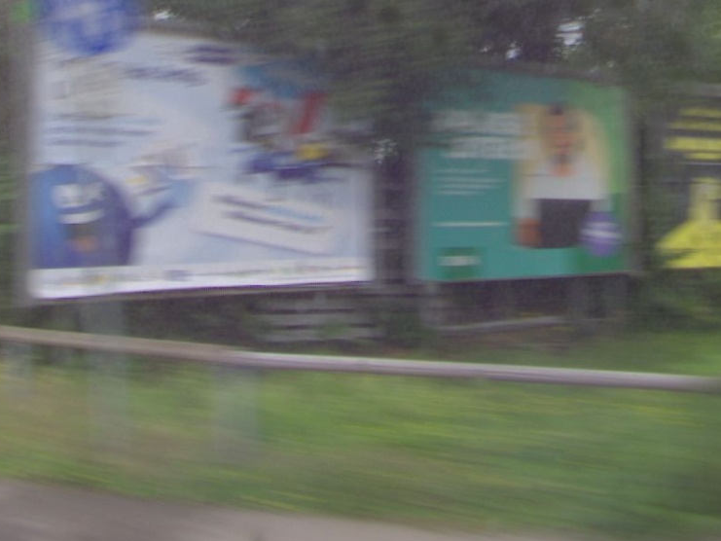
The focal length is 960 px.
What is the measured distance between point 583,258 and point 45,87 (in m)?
7.14

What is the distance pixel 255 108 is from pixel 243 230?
4.04 feet

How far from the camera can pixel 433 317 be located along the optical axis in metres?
11.9

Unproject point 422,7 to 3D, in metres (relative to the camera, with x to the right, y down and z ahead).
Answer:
(0.65, -2.64, 9.77)

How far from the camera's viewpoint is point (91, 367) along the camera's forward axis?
8899mm

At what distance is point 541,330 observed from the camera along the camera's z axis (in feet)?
41.8

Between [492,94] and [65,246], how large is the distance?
18.0ft

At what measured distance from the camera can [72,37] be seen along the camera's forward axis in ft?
17.8

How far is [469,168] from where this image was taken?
11499 mm

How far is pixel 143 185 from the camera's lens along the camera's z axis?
936 centimetres

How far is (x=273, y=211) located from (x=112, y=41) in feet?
15.0

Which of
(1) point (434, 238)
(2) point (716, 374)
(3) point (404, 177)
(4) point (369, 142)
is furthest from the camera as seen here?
(3) point (404, 177)

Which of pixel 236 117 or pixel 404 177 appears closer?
pixel 236 117

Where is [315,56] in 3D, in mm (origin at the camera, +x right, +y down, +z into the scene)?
(-426, -1995, 9177)

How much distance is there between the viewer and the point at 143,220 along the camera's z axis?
935 cm

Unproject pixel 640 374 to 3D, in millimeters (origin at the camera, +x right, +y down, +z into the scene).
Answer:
(2720, 957, 9250)

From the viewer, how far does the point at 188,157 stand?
31.4 ft

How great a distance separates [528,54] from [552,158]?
5.26 feet

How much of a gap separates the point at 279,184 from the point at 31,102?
2.62 meters

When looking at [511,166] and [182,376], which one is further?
[511,166]

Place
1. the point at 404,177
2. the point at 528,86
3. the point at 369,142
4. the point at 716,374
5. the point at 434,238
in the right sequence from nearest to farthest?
the point at 716,374
the point at 369,142
the point at 434,238
the point at 528,86
the point at 404,177

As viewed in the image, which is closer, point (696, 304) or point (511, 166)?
point (511, 166)

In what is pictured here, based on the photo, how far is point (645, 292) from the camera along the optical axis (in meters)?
12.9
